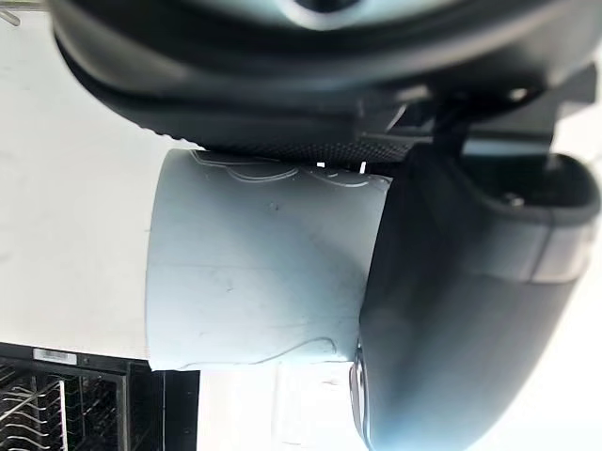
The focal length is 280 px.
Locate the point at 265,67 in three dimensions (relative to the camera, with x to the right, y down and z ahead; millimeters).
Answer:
(-7, -26, 42)

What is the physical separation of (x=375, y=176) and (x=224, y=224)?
0.044 m

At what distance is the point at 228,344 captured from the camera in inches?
2.66

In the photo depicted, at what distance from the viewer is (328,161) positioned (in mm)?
79

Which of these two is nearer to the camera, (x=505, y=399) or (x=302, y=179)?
(x=505, y=399)

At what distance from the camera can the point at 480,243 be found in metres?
0.039

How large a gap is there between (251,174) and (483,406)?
0.231ft

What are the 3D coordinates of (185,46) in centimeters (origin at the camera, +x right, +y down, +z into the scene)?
(-1.9, -2.8, 4.0)

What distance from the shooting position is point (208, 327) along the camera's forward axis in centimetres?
6.7

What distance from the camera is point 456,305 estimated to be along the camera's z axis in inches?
1.73

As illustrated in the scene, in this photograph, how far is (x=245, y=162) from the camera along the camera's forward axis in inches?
2.91

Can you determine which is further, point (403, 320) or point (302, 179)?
point (302, 179)

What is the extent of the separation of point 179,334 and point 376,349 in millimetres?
46

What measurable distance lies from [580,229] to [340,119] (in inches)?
1.50

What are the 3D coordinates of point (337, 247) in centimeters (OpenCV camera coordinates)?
(0.6, 0.2, 7.2)

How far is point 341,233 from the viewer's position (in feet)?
0.238

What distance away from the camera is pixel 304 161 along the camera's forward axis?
0.076m

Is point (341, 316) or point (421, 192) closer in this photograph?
point (421, 192)

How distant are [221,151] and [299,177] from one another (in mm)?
21

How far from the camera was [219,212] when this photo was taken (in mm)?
68
